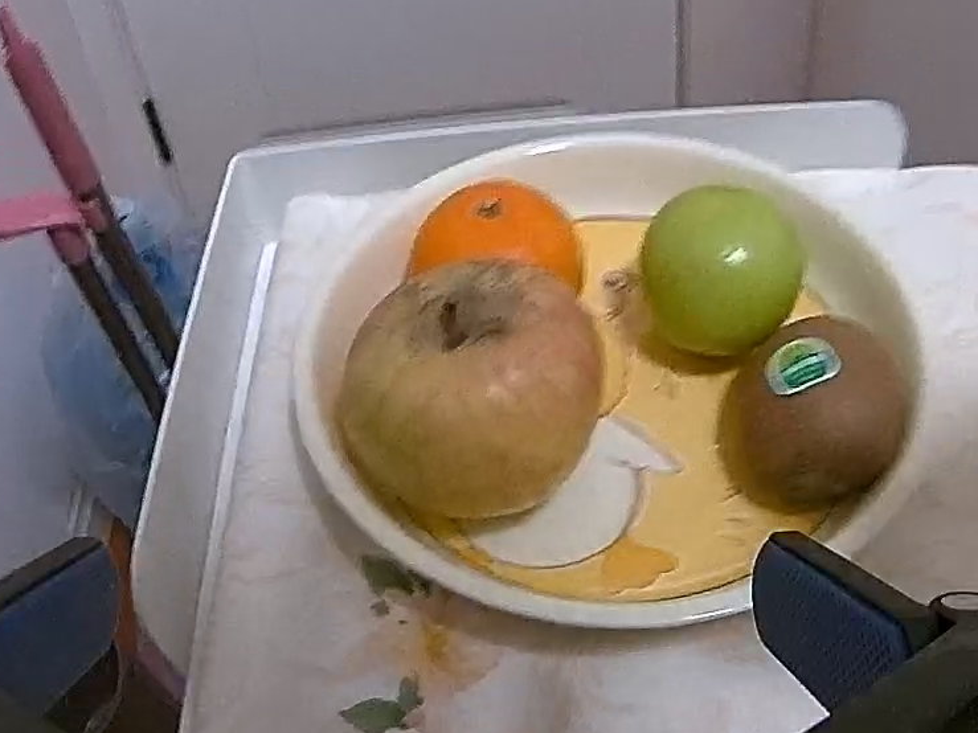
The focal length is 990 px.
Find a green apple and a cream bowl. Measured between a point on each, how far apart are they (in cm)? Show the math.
Green apple: pixel (720, 266), depth ≈ 29.1 cm
Cream bowl: pixel (860, 252), depth ≈ 31.3 cm
Difference across the image ≈ 5.8 cm
Depth difference = 31.3 − 29.1 = 2.2 cm
Total distance = √(difference across the image² + depth difference²) = √(5.8² + 2.2²) = 6.2 cm
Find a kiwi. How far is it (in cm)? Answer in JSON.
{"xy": [814, 409], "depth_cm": 25.6}
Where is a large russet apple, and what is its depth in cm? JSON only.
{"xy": [470, 392], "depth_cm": 24.4}
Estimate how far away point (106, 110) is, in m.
1.344
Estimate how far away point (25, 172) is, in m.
1.109
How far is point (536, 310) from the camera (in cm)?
25.6
